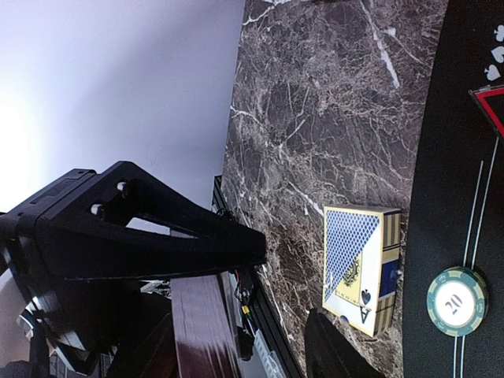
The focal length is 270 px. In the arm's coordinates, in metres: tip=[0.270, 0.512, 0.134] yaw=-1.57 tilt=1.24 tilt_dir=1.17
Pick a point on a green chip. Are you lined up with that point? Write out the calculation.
Green chip: pixel (457, 295)
Where the gripper would land, going straight down: (427, 268)
Offset right in the image: about 0.028 m
Offset up in the image: about -0.007 m
Image right, in the arm's axes = (cos(yaw), sin(yaw)) = (cos(-1.57), sin(-1.57)) = (0.001, -1.000)
Image up, in the arm's axes = (-sin(yaw), cos(yaw)) = (1.000, 0.001)
Move = offset right * image right + offset up * image up = 0.028 * (0.001, -1.000) + (-0.007) * (1.000, 0.001) = (-0.007, -0.028) m
Goal = tip + move = (0.270, 0.512) + (-0.007, -0.028) = (0.263, 0.484) m
Distance to move = sqrt((-0.007)^2 + (-0.028)^2) = 0.029 m
Lined up (within 0.02 m)? 0.029 >= 0.02, so no
